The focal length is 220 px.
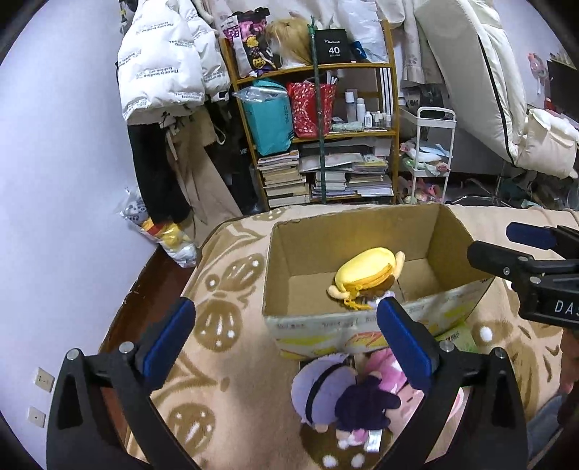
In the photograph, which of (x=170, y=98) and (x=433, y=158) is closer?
(x=170, y=98)

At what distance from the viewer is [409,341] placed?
7.0 cm

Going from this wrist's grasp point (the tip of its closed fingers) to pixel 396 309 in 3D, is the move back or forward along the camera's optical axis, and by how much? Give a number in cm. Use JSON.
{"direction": "back", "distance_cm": 4.1}

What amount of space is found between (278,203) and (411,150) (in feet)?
2.33

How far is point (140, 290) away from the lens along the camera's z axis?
3.125ft

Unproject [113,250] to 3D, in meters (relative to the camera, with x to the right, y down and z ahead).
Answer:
(-0.803, 0.070, 0.808)

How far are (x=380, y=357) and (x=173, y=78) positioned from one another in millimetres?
790

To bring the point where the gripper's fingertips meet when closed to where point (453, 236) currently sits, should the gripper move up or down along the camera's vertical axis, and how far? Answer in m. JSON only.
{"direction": "up", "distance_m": 0.033}

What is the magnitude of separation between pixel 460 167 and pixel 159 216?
1811 mm

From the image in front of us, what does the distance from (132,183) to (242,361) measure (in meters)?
1.02

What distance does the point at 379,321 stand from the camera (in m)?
0.10

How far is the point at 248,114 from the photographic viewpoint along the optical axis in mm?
835

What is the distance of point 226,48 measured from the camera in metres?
0.65

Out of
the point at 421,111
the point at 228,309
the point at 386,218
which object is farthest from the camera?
the point at 421,111

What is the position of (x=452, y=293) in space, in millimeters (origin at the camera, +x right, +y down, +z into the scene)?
(153, 54, 159)

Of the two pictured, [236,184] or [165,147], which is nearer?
[165,147]

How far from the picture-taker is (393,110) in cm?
79.8

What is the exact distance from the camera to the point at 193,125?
2.719 ft

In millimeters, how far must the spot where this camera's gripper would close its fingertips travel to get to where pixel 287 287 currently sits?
204

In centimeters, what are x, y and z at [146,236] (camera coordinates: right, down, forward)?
(-69.5, 0.3, 95.6)

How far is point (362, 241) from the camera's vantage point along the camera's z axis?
306mm

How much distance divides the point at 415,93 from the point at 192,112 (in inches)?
37.49

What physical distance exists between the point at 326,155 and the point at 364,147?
8.08 inches

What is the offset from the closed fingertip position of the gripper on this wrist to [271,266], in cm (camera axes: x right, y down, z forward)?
(-1.6, -0.1, 10.9)

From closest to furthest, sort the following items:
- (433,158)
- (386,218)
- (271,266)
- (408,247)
(271,266)
(386,218)
(408,247)
(433,158)

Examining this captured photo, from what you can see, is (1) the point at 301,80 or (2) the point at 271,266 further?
(1) the point at 301,80

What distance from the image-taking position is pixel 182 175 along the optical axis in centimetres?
87.7
